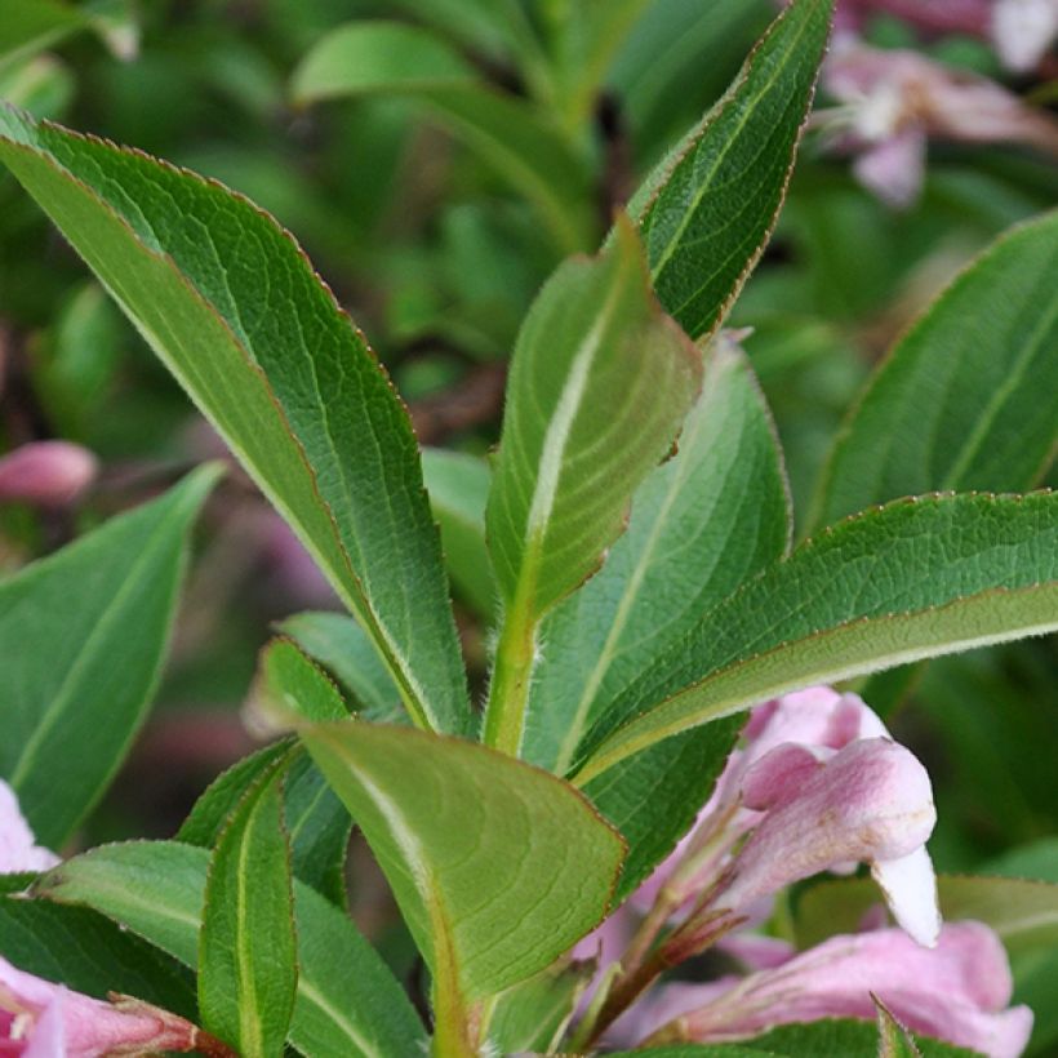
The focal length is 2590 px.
* **object width the pink flower at column 810, row 813:** 27 mm
* **the white flower part at column 911, row 894 depth from viewpoint:** 240 mm
* **point-to-point distance the pale green midrib at column 621, row 617–the light green leaf at column 661, row 604:** 5 mm
